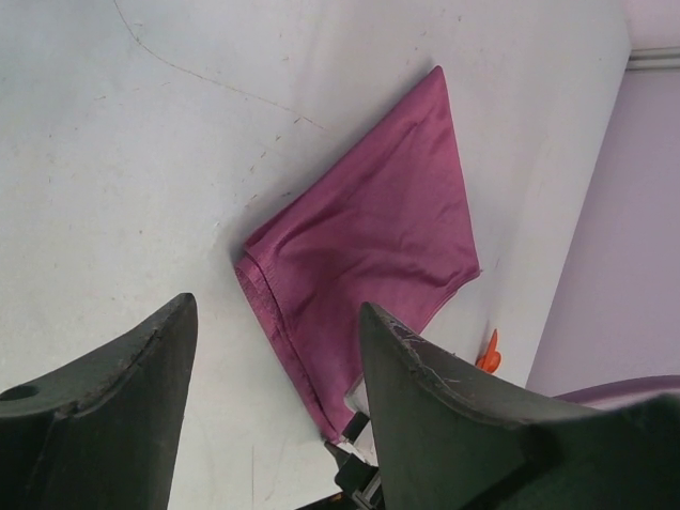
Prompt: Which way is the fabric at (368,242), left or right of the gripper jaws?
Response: right

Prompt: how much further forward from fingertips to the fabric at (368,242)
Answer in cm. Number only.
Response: 16.5

